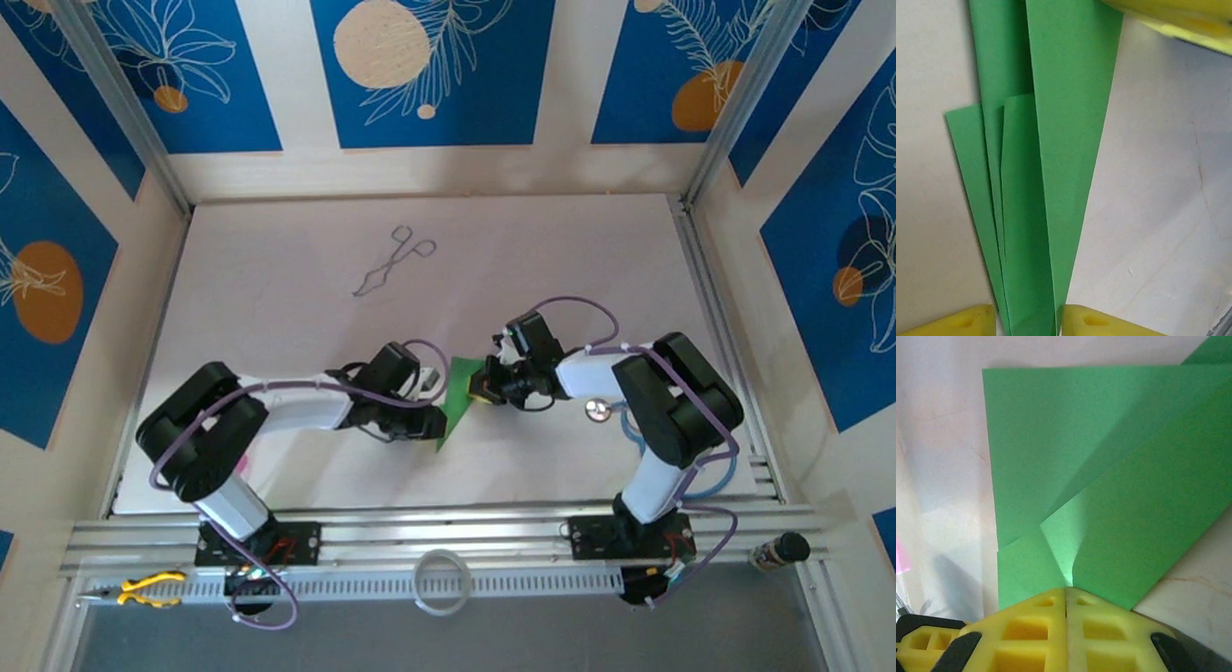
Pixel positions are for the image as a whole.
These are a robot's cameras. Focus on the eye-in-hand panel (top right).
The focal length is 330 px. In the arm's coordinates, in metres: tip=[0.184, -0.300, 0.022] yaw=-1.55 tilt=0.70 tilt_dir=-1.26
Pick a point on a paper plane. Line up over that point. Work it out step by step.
Paper plane: at (1039, 208)
Spot straight below the gripper: (1023, 317)
Gap right in the image: about 0.006 m
Gap up in the image: about 0.032 m
Image right, in the arm's axes = (cos(yaw), sin(yaw)) = (cos(-1.55), sin(-1.55)) = (0.021, -1.000)
Image up, in the arm's axes = (-sin(yaw), cos(yaw)) = (1.000, 0.021)
Move = gap right * image right + gap up * image up = 0.006 * (0.021, -1.000) + 0.032 * (1.000, 0.021) = (0.032, -0.005) m
Goal = tip + move = (0.184, -0.300) + (0.032, -0.005) = (0.216, -0.305) m
Distance to move = sqrt(0.032^2 + (-0.005)^2) = 0.032 m
Lined up before moving (within 0.02 m)? 0.032 >= 0.02, so no
